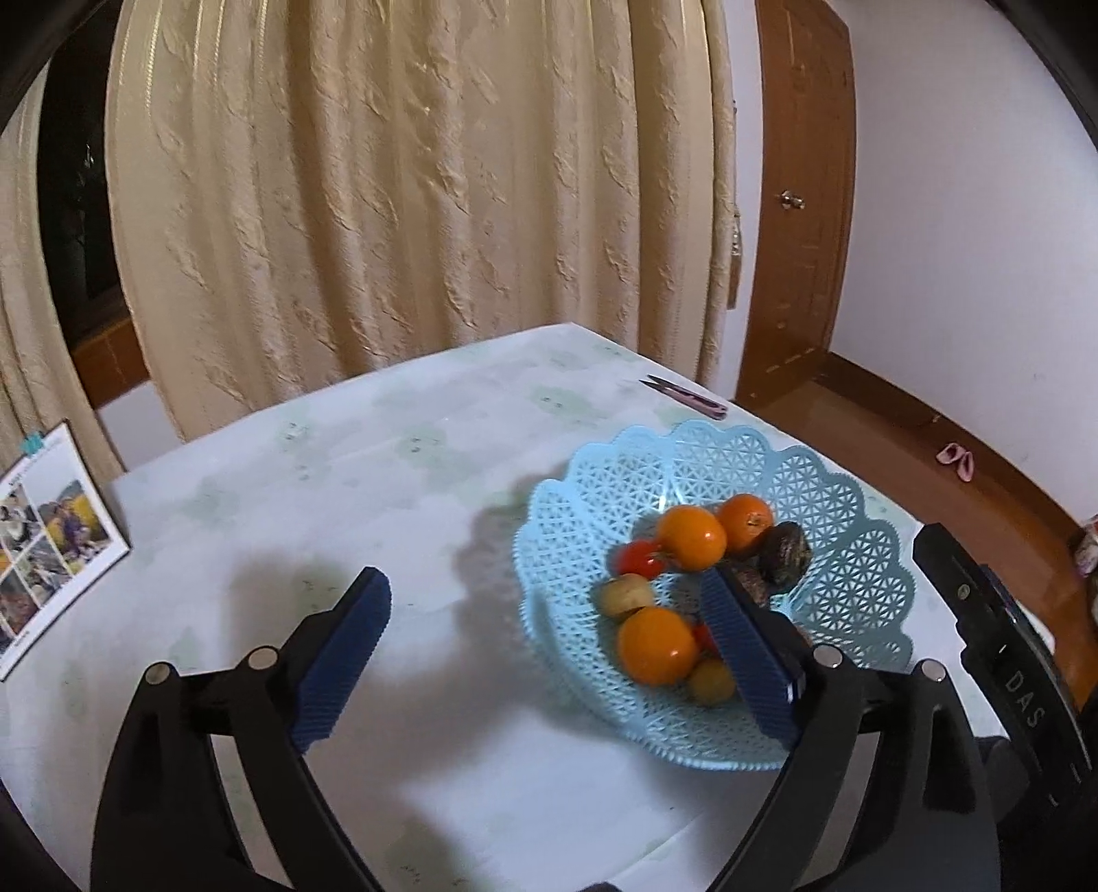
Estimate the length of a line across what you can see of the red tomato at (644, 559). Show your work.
Physical size: about 2.7 cm
Opposite edges: (617, 554), (665, 563)
Size in pixels = sqrt((665 - 617)^2 + (563 - 554)^2) = 49 px
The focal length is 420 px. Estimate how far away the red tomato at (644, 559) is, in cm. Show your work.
Depth = focal length * physical size / size in pixels = 420 * 2.7 / 49 = 23.1 cm
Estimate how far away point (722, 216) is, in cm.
77.5
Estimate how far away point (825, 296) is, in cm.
165.6
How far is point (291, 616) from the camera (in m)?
0.22
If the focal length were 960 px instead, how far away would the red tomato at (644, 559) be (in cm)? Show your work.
Depth = focal length * physical size / size in pixels = 960 * 2.7 / 49 = 52.9 cm
